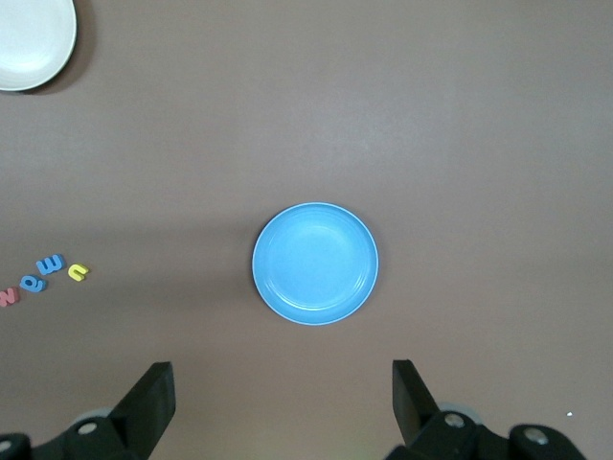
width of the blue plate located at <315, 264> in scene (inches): 7.8
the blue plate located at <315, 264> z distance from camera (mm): 598
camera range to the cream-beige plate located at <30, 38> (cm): 52.7
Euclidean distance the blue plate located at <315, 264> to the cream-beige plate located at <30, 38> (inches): 20.9
